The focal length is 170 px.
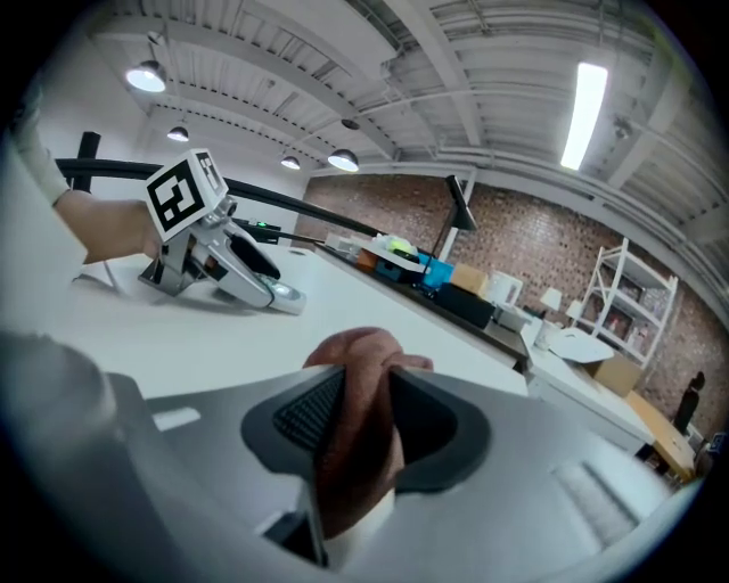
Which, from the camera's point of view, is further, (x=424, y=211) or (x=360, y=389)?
(x=424, y=211)

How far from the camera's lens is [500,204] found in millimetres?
2012

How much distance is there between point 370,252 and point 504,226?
236.7 centimetres

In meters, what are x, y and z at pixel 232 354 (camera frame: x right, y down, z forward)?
(-0.125, 0.066, 0.129)

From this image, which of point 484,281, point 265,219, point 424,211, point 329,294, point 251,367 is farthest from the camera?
point 265,219

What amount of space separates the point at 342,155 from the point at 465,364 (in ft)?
9.526

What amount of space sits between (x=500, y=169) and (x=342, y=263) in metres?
2.900

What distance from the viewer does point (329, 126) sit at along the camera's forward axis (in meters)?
2.795

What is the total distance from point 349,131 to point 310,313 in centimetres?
422.1

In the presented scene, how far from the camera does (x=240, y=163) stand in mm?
3650

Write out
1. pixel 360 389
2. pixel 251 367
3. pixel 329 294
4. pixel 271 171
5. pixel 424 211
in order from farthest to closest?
pixel 271 171, pixel 424 211, pixel 329 294, pixel 251 367, pixel 360 389

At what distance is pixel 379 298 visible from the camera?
0.423 m

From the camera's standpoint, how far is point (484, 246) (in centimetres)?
220.0

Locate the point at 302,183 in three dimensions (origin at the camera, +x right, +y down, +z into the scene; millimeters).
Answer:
(-2171, -3353, 5073)

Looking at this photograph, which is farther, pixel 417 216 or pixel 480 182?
pixel 417 216

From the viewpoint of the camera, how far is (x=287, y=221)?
226.44 inches

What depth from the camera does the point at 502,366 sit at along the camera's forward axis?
0.273 m

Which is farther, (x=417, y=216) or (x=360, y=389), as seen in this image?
(x=417, y=216)

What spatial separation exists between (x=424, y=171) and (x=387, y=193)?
0.876 meters

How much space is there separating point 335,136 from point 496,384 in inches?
189.30

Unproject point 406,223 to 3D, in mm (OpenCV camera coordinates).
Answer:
(731, -1136, 3094)

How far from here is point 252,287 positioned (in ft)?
0.571

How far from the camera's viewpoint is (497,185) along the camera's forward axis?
6.530ft
